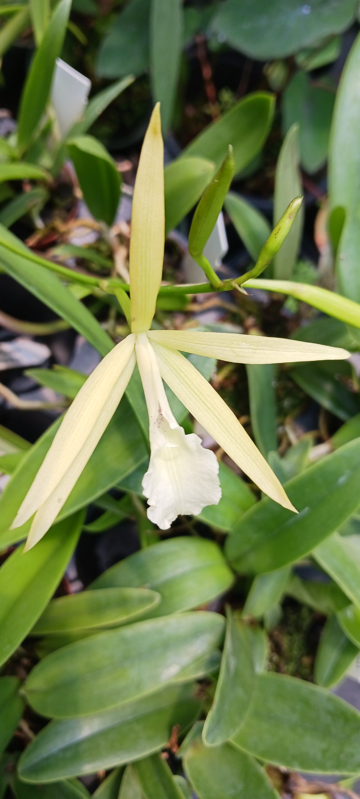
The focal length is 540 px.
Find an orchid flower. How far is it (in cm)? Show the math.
Pixel: (157, 363)
Edges: (147, 514), (157, 108)
Apparent span = sqrt((157 - 147)^2 + (514 - 108)^2) = 406 px
Actual span: about 10.4 cm
Distance = focal length * actual span / apparent span = 540 * 10.4 / 406 = 13.8 cm
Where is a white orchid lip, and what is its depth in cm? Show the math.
Pixel: (172, 453)
Edges: (141, 333), (186, 514)
Apparent span = sqrt((186 - 141)^2 + (514 - 333)^2) = 187 px
Actual span: about 5.1 cm
Distance = focal length * actual span / apparent span = 540 * 5.1 / 187 = 14.7 cm
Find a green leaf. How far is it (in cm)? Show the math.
Pixel: (121, 664)
Edges: (28, 699), (223, 624)
Apparent span = sqrt((223 - 28)^2 + (699 - 624)^2) = 209 px
Actual span: about 6.8 cm
Distance = focal length * actual span / apparent span = 540 * 6.8 / 209 = 17.6 cm
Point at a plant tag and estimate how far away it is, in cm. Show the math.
Pixel: (69, 95)
Edges: (64, 137), (68, 64)
Apparent span = sqrt((68 - 64)^2 + (137 - 64)^2) = 73 px
Actual span: about 3.2 cm
Distance = focal length * actual span / apparent span = 540 * 3.2 / 73 = 23.7 cm
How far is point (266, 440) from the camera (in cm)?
22.6
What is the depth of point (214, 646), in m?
0.194
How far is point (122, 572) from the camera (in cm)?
19.2
